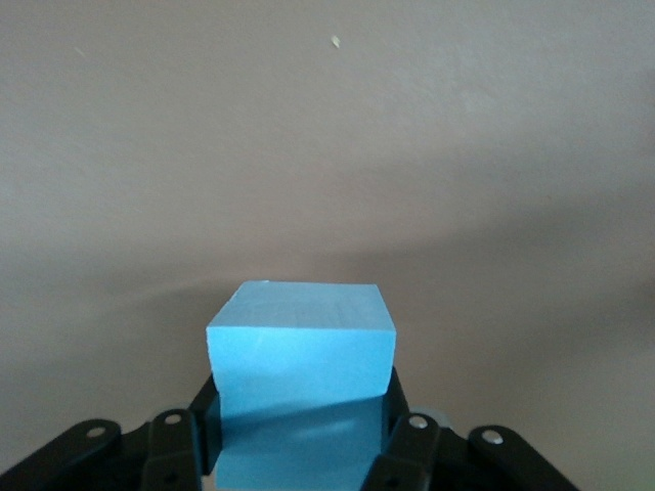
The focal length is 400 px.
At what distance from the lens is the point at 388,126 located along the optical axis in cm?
26.4

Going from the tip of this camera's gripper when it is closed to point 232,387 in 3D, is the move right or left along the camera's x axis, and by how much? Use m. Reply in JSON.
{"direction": "left", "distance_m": 0.022}

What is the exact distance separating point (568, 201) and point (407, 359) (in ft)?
0.561

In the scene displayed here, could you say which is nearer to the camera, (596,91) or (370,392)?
(370,392)

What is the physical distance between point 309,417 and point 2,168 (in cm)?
22.8

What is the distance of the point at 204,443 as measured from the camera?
12.3 centimetres

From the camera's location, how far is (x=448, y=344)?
29.9cm

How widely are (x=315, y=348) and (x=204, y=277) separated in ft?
0.493

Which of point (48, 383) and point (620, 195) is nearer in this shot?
point (48, 383)

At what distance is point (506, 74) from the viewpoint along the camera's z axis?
0.887 ft

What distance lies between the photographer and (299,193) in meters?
0.261

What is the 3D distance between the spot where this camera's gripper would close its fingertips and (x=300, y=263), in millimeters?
118

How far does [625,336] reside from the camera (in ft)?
1.083

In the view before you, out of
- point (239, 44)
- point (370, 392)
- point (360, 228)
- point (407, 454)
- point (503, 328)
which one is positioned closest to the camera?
point (407, 454)

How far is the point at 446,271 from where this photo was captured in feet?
0.952

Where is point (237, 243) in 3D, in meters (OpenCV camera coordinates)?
(-0.060, -0.004, 0.257)

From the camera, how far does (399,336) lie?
29.1 cm

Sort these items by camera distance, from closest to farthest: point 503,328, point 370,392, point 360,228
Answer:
point 370,392 → point 360,228 → point 503,328

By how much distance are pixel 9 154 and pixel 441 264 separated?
27.9 cm

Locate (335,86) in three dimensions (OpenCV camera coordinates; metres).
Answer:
(0.003, -0.104, 0.253)

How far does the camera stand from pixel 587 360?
0.327 metres

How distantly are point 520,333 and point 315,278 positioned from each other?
0.170m

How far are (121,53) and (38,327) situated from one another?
0.567 ft

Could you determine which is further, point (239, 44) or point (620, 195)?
point (620, 195)

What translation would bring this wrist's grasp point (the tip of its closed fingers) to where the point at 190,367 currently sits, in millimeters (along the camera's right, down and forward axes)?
(-83, 16, 98)

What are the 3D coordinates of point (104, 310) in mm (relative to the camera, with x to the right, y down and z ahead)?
(-142, 38, 248)

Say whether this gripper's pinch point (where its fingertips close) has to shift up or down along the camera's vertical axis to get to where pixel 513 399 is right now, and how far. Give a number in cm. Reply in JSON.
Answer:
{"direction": "down", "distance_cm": 5.9}
